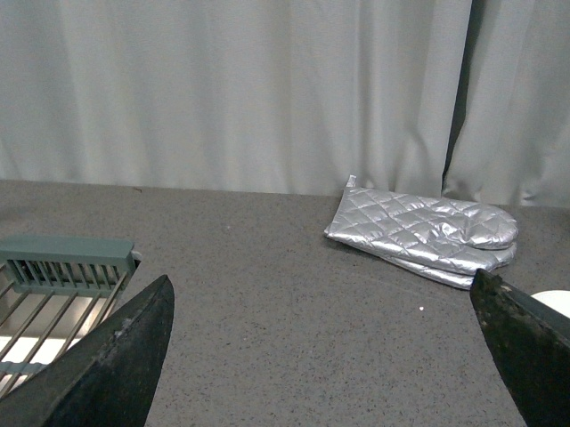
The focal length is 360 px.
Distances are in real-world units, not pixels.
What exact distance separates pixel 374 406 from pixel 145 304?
1.040ft

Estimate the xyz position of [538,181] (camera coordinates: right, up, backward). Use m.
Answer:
(0.450, 0.065, -0.625)

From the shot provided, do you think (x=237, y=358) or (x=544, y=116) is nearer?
(x=237, y=358)

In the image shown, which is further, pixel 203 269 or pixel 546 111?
pixel 546 111

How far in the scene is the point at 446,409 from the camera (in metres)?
0.33

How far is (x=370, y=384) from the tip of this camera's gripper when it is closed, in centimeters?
29.9

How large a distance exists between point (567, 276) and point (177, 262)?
21.73 inches

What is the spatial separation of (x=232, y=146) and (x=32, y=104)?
0.34 meters

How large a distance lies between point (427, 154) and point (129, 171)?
1.738 ft

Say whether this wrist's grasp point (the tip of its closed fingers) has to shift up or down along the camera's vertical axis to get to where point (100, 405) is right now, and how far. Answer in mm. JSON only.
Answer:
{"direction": "down", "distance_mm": 17}

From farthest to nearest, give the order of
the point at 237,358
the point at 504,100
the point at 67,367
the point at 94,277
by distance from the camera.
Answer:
the point at 504,100, the point at 94,277, the point at 237,358, the point at 67,367

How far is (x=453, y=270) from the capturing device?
1.535 feet

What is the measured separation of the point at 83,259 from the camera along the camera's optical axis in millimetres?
467

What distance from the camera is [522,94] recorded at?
551mm

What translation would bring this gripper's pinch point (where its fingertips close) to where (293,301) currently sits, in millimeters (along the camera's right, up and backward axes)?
(1, -84, -339)

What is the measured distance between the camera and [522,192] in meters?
0.65

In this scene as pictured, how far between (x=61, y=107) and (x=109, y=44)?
0.15 metres

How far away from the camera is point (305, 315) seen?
0.42 m

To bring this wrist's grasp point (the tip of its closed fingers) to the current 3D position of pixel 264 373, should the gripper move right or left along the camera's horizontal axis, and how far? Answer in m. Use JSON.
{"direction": "left", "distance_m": 0.030}

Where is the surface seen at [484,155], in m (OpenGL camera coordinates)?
(0.330, 0.105, -0.585)

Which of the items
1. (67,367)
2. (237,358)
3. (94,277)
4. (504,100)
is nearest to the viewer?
(67,367)

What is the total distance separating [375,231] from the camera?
1.667 ft

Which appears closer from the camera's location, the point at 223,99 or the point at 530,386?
the point at 530,386

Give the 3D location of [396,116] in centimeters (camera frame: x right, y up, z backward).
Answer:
(18.2, 16.5, -57.4)

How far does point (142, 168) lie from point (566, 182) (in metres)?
0.76

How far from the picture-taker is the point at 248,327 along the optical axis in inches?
15.92

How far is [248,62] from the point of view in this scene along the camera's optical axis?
53.9cm
